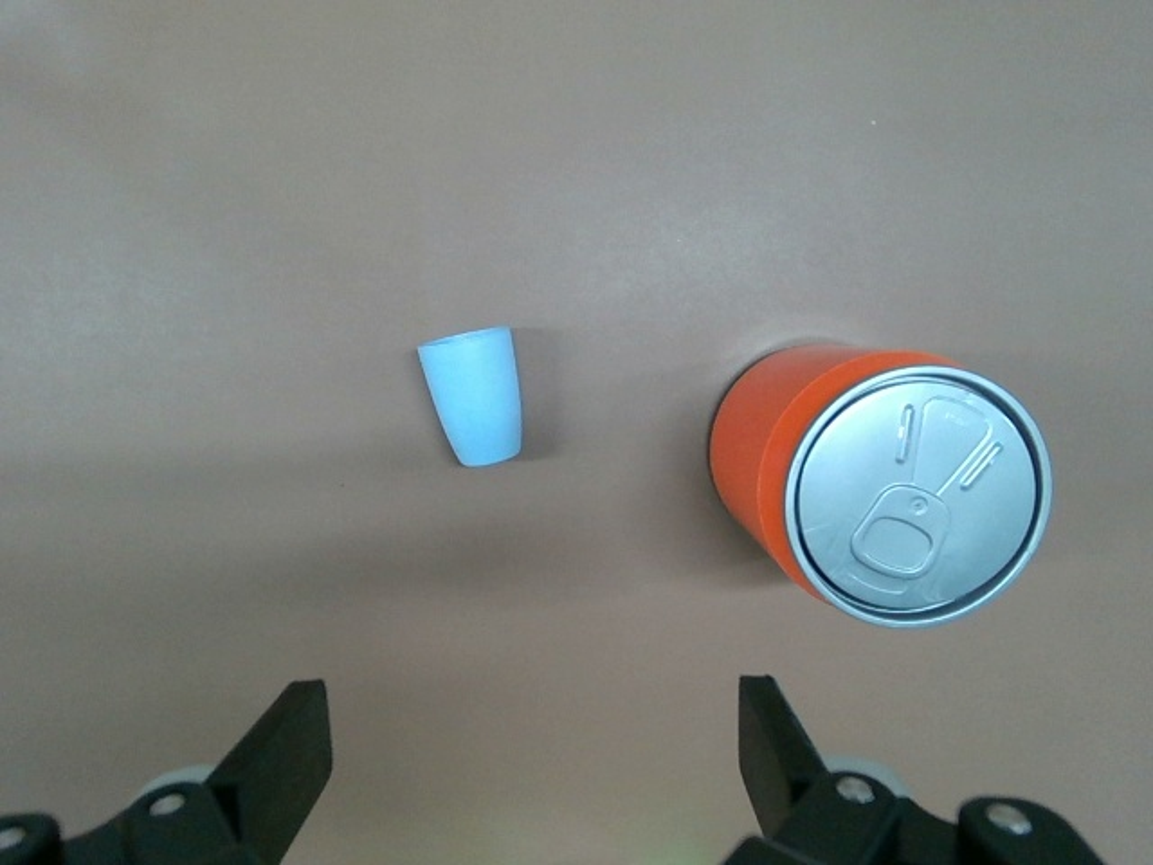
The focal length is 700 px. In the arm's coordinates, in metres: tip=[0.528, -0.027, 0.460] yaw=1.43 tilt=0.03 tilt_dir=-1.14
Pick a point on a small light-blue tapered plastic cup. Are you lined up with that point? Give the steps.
Small light-blue tapered plastic cup: pixel (471, 368)
Spot straight below the gripper: (577, 433)
Offset right in the image ≈ -0.084 m
Offset up in the image ≈ 0.061 m
Image right, in the arm's axes = (cos(yaw), sin(yaw)) = (cos(1.43), sin(1.43)) = (0.140, 0.990)
Image up, in the arm's axes = (-sin(yaw), cos(yaw)) = (-0.990, 0.140)
Move = offset right × image right + offset up × image up = -0.084 × (0.140, 0.990) + 0.061 × (-0.990, 0.140) = (-0.072, -0.075) m
Target = tip + move = (0.528, -0.027) + (-0.072, -0.075) = (0.456, -0.102) m
Distance to move = √((-0.072)² + (-0.075)²) = 0.104 m
Lined up (within 0.02 m)? 0.104 ≥ 0.02, so no
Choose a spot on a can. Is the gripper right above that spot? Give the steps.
Can: pixel (887, 473)
Spot straight below the gripper: (577, 433)
Offset right in the image ≈ 0.193 m
Offset up in the image ≈ 0.000 m
Image right, in the arm's axes = (cos(yaw), sin(yaw)) = (cos(1.43), sin(1.43)) = (0.140, 0.990)
Image up, in the arm's axes = (-sin(yaw), cos(yaw)) = (-0.990, 0.140)
Move = offset right × image right + offset up × image up = 0.193 × (0.140, 0.990) + 0.000 × (-0.990, 0.140) = (0.027, 0.191) m
Target = tip + move = (0.528, -0.027) + (0.027, 0.191) = (0.555, 0.164) m
Distance to move = √(0.027² + 0.191²) = 0.193 m
Lined up (within 0.02 m)? 0.193 ≥ 0.02, so no
